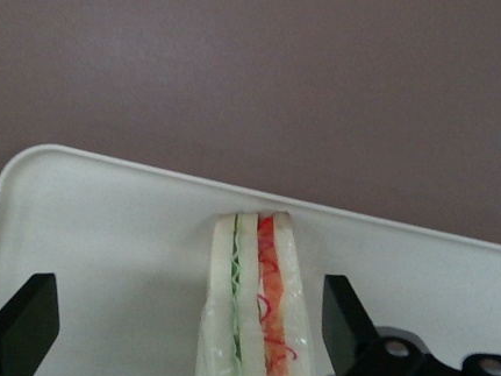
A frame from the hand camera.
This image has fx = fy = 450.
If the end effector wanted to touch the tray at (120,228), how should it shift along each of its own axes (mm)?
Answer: Left 55 mm; down 26 mm; forward 119 mm
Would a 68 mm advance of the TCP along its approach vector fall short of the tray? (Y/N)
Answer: Y
